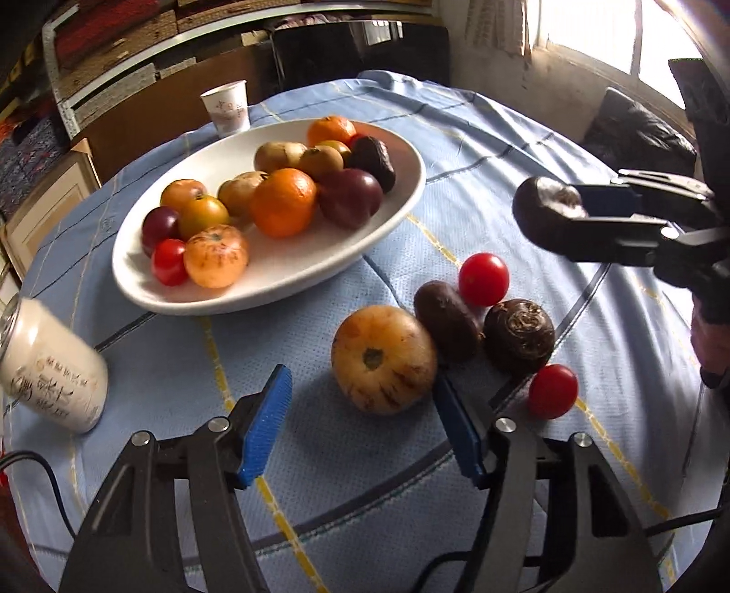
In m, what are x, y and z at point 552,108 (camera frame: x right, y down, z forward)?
(0.949, -0.952, 0.897)

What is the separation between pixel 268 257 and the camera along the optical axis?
171 mm

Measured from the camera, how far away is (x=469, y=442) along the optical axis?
70 mm

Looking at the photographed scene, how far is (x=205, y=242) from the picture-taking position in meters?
0.137

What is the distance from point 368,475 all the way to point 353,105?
0.489 metres

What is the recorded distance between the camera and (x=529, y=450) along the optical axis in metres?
0.058

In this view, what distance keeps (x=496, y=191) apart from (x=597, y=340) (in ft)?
0.520

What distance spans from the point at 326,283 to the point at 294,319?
0.030m

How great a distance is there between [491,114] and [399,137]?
0.859 feet

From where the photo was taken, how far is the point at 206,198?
16.0 centimetres

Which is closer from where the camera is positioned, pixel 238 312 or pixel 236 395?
pixel 236 395

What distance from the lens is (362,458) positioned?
0.365ft

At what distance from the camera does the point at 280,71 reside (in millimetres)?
821

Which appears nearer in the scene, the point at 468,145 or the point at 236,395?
the point at 236,395

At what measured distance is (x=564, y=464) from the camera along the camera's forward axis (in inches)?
2.18

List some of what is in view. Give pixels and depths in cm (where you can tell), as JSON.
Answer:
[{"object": "white drink can", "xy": [50, 365]}, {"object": "yellowish round fruit", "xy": [383, 361], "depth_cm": 10.6}, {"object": "dark oblong fruit", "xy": [447, 322], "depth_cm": 11.1}, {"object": "dark brown water chestnut", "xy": [548, 210]}, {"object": "white oval bowl", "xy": [137, 283], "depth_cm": 14.1}, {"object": "paper cup", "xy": [227, 107], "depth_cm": 30.7}]

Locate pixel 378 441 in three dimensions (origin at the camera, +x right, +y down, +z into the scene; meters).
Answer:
(0.008, 0.063, 0.115)

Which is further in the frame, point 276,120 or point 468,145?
point 276,120
